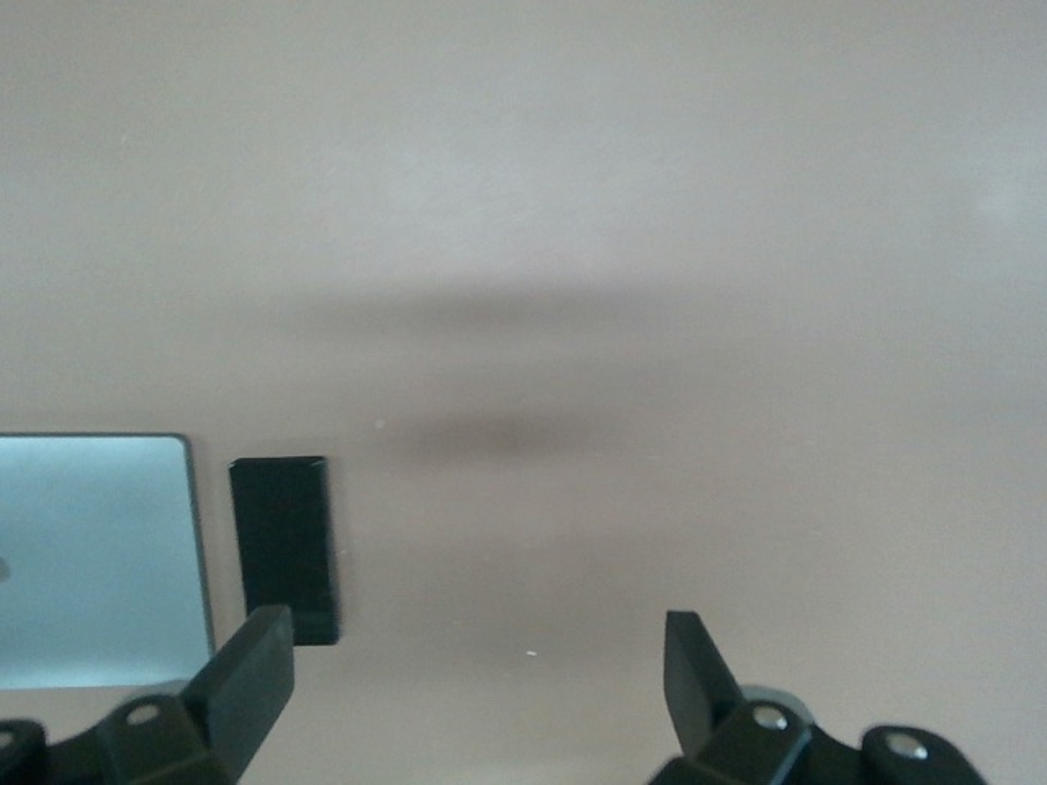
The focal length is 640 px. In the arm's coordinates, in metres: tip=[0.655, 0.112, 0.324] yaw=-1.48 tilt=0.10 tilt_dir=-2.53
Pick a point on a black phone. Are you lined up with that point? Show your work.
Black phone: at (282, 506)
Going straight down, the gripper lands at: (488, 388)
Gap right in the picture ≈ -0.163 m
Gap up in the picture ≈ -0.089 m
Picture right, in the arm's axes = (cos(yaw), sin(yaw)) = (cos(-1.48), sin(-1.48)) = (0.091, -0.996)
Picture up, in the arm's axes = (-sin(yaw), cos(yaw)) = (0.996, 0.091)
Move = gap right × picture right + gap up × picture up = -0.163 × (0.091, -0.996) + (-0.089) × (0.996, 0.091) = (-0.103, 0.154) m
Goal = tip + move = (0.655, 0.112) + (-0.103, 0.154) = (0.552, 0.266) m
Length of the move = √((-0.103)² + 0.154²) = 0.185 m
Lined up (within 0.02 m)? 0.185 ≥ 0.02, so no
